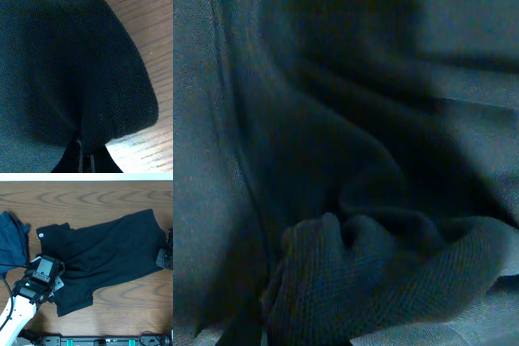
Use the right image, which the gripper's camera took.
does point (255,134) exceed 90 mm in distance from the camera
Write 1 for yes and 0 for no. 1
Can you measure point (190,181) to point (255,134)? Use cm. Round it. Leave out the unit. 4
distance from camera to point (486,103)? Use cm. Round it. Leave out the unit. 19
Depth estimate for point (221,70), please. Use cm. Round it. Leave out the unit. 15
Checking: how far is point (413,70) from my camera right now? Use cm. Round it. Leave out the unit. 17
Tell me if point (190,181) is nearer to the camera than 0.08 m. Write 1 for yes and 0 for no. 0
